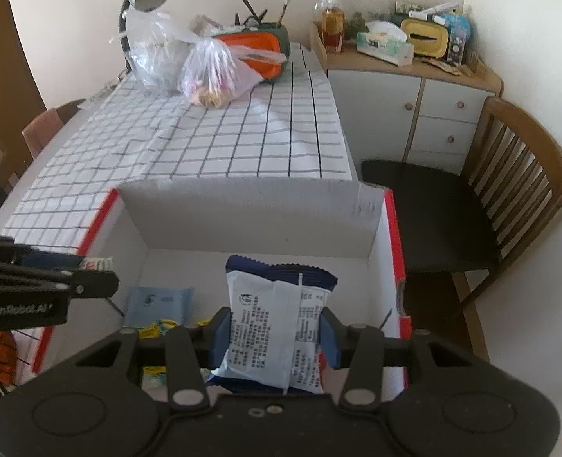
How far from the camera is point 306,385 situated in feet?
0.398

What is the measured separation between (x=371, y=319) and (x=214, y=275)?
178 millimetres

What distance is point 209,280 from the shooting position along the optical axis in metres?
0.318

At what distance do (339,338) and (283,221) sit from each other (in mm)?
201

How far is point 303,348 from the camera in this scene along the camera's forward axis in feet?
0.420

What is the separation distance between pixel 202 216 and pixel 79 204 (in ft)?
0.995

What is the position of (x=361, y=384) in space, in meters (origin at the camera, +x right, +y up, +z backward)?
(0.019, -0.036, -0.059)

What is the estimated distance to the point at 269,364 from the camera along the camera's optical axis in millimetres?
125

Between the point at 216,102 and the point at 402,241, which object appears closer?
the point at 216,102

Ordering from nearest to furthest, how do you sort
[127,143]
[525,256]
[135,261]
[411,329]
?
[411,329]
[135,261]
[127,143]
[525,256]

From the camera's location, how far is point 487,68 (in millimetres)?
706

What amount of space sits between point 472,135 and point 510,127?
0.180 meters

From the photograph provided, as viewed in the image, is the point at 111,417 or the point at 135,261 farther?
the point at 135,261

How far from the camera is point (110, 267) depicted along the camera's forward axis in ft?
0.588

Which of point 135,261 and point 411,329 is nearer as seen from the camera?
point 411,329

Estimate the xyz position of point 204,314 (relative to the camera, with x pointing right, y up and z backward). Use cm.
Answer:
(-8.1, -9.0, -29.1)

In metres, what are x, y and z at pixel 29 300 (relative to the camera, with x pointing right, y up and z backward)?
(-0.105, -0.028, -0.085)

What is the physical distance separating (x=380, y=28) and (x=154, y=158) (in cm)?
74.4

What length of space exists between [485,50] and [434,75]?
0.330 metres

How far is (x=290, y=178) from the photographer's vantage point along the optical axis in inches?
9.97

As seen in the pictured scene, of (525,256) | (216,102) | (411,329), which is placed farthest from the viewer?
(525,256)

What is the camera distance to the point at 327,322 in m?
0.115

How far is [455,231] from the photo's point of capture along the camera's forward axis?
745 mm
